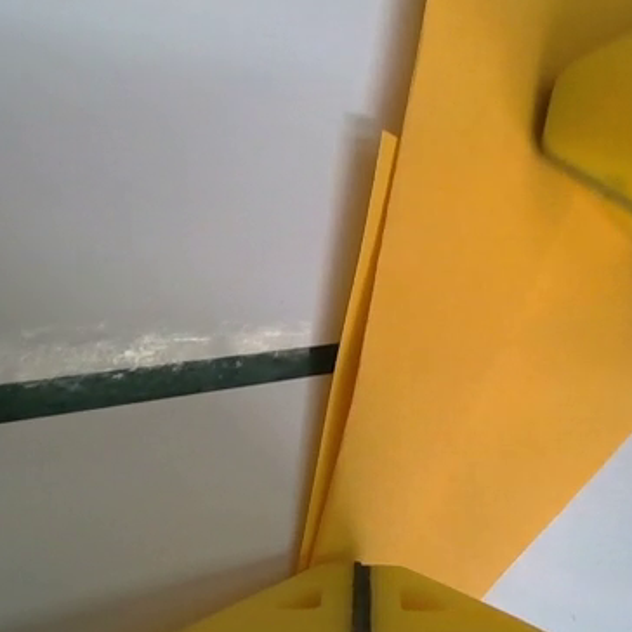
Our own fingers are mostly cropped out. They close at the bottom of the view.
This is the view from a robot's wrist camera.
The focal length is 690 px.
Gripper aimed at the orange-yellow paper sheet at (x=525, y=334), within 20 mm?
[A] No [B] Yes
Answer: A
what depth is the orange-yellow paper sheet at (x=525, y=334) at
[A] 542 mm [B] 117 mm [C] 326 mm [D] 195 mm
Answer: B
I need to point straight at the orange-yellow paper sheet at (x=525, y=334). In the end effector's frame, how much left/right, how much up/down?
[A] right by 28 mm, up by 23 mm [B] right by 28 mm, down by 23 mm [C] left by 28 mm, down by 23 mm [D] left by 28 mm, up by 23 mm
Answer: A
